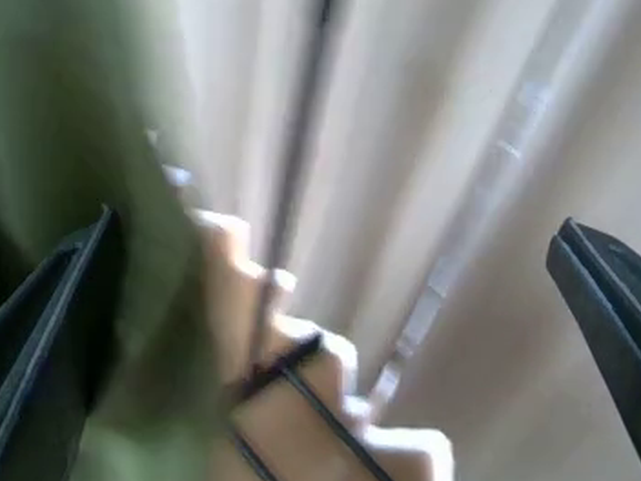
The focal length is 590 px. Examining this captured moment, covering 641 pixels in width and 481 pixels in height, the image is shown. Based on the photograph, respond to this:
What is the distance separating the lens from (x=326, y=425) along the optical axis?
1084 millimetres

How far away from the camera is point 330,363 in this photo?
115.0 cm

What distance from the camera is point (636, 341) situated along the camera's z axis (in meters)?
0.136

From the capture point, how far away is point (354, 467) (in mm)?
1040

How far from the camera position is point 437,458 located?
1.058m

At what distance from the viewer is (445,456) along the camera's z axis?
1.058 meters

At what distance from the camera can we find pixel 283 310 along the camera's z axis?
1.222 metres
